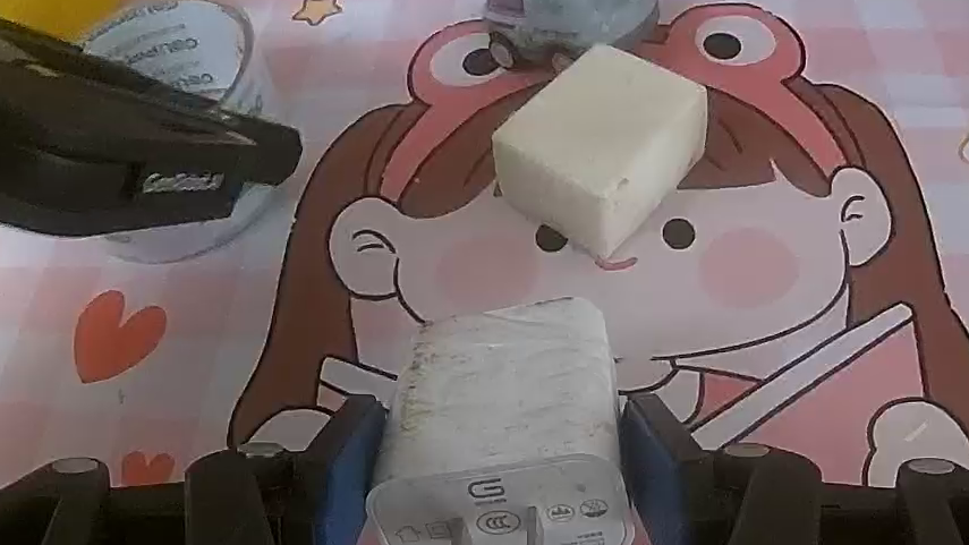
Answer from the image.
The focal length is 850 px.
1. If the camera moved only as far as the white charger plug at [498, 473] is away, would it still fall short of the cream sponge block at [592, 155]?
yes
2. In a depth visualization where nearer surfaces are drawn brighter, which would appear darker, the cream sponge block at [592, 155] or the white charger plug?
the cream sponge block
